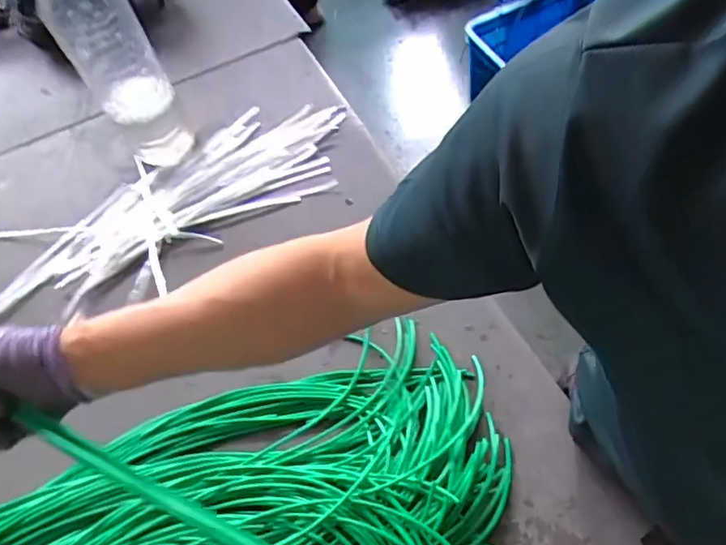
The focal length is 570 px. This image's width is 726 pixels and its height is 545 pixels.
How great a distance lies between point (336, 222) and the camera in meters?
0.84

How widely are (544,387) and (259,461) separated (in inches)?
12.59

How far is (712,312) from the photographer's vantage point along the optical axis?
0.24 meters

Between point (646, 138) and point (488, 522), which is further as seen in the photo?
point (488, 522)

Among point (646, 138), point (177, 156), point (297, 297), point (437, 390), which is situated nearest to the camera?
point (646, 138)

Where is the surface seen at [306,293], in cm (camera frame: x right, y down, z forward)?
(-4.1, 1.6, 42.9)

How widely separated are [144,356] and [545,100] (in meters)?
0.34

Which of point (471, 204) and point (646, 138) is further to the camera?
point (471, 204)

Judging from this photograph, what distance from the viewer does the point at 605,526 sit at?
55.1cm

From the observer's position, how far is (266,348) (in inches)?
17.62

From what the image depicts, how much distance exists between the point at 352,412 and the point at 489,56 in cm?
140.5

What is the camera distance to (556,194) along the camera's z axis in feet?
0.82

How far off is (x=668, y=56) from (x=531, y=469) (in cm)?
49.4

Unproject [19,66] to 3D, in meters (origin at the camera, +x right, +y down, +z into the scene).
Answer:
(-0.617, -0.371, 1.077)

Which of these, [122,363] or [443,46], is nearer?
[122,363]

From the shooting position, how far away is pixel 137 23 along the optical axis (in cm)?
74.9

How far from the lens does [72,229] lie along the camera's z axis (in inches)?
31.92

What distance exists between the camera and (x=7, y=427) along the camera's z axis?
45.3 cm

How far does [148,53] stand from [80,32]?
8.1cm

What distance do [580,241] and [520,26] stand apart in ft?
4.94

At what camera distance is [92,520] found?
60.0 cm

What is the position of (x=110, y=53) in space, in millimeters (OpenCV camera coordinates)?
(-351, -305, 823)

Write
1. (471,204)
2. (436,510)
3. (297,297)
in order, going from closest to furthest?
1. (471,204)
2. (297,297)
3. (436,510)
